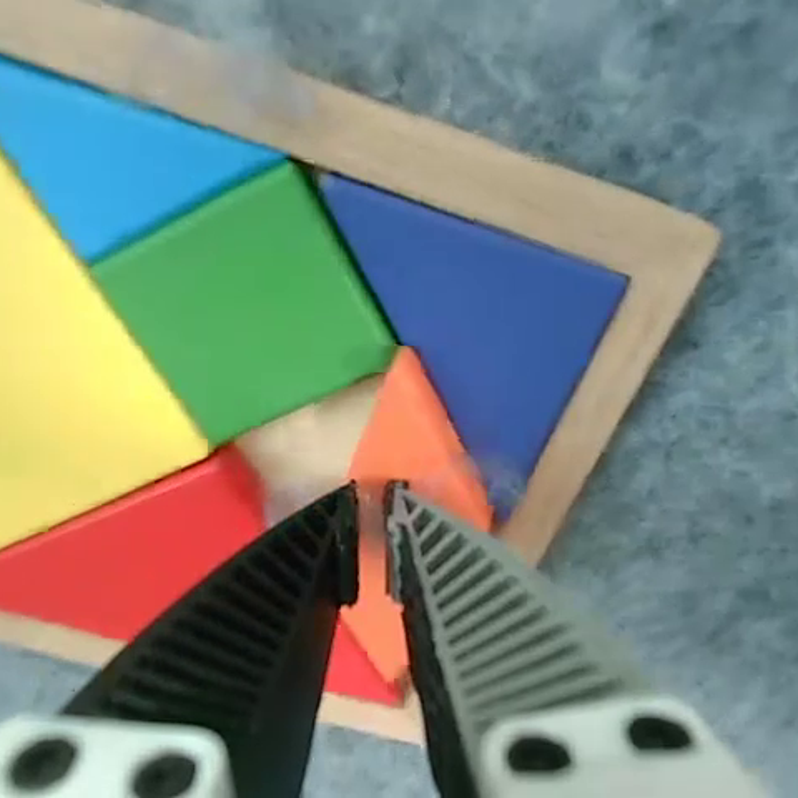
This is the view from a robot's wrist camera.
breadth of the green square at (245,300) = 35 mm
Euclidean distance the yellow triangle at (45,416) to the green square at (245,300) = 40 mm
